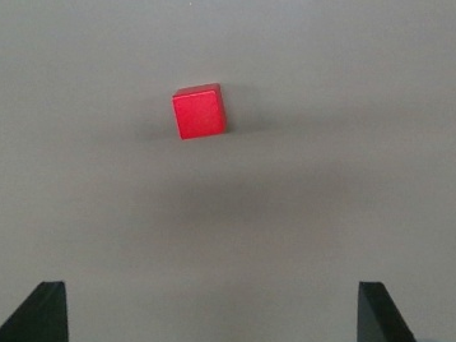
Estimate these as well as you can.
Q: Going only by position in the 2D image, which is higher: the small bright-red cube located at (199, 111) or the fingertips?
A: the small bright-red cube located at (199, 111)
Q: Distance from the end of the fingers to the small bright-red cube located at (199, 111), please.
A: 370 mm
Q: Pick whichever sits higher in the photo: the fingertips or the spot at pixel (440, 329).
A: the fingertips
